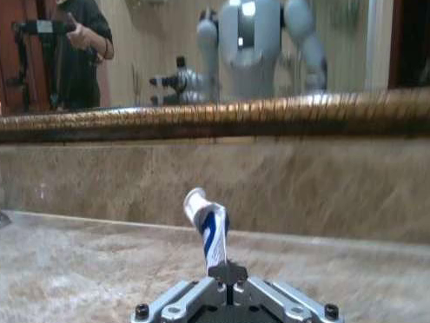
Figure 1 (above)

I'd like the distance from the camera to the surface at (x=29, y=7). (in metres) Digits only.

2.01

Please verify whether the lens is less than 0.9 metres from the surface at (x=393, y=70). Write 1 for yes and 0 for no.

0

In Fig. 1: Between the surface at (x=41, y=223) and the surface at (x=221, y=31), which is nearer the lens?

surface at (x=41, y=223)

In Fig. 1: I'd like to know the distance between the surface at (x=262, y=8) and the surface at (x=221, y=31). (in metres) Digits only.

0.19

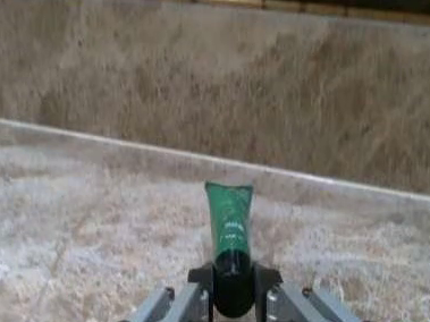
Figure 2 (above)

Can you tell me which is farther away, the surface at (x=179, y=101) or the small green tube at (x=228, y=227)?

surface at (x=179, y=101)

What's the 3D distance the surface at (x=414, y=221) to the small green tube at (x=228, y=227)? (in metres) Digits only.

0.20

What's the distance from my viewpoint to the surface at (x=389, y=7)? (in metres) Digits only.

0.33

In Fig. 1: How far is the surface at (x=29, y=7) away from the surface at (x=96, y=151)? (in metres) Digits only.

1.94

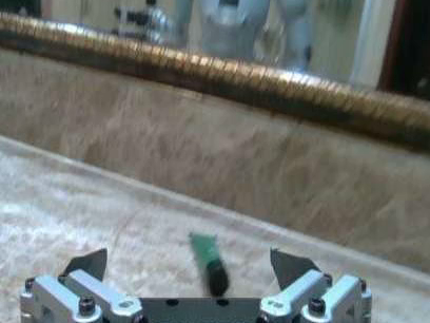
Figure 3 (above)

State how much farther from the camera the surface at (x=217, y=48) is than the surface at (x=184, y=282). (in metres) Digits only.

0.95

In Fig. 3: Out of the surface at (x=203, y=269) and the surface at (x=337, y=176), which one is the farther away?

surface at (x=337, y=176)

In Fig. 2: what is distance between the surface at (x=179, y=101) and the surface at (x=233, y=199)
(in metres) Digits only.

0.16

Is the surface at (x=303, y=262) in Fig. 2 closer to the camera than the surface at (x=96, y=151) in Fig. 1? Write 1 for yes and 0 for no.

1

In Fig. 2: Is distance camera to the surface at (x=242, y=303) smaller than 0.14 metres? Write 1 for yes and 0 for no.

0

